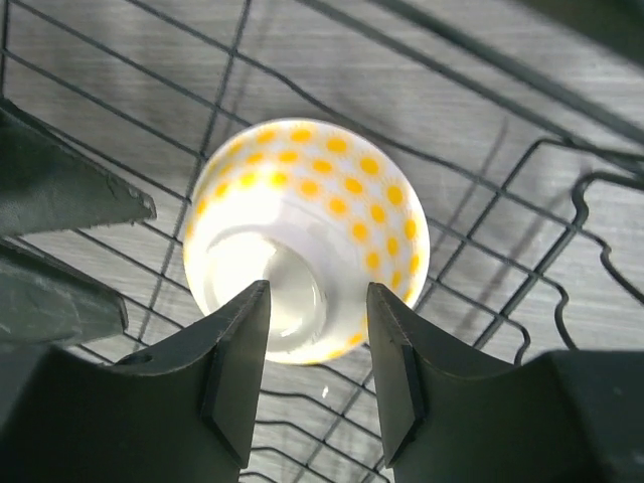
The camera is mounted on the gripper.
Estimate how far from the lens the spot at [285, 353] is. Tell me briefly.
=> Approximately 15.2cm.
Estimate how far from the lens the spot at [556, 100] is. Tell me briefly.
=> Approximately 17.3cm.
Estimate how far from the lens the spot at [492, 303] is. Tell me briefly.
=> Approximately 20.7cm.
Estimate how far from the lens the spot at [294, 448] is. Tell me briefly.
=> Approximately 26.8cm.
